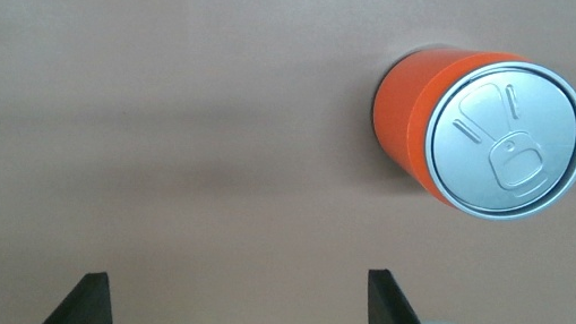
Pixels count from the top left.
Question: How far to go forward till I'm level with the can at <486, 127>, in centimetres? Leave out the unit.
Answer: 27.4

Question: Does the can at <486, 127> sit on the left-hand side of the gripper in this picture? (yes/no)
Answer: No

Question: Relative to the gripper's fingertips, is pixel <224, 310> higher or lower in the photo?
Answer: Lower

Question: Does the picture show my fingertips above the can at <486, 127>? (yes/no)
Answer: No

